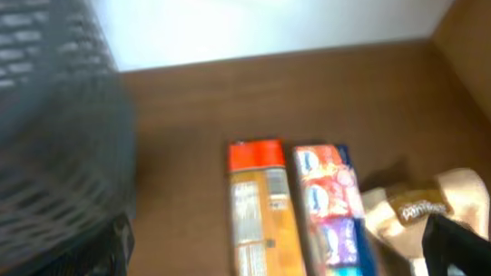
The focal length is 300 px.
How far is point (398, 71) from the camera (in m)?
0.60
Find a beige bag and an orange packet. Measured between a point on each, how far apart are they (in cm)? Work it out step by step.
Beige bag: pixel (427, 207), depth ≈ 37.7 cm
Orange packet: pixel (259, 211), depth ≈ 38.8 cm
Difference in the image plane ≈ 21.7 cm
Depth difference = 38.8 - 37.7 = 1.1 cm
Distance = √(difference in the image plane² + depth difference²) = √(21.7² + 1.1²) = 21.7 cm
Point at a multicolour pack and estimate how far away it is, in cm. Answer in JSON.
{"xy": [327, 202], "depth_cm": 36.7}
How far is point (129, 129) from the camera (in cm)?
45.5
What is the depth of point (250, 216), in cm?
38.5
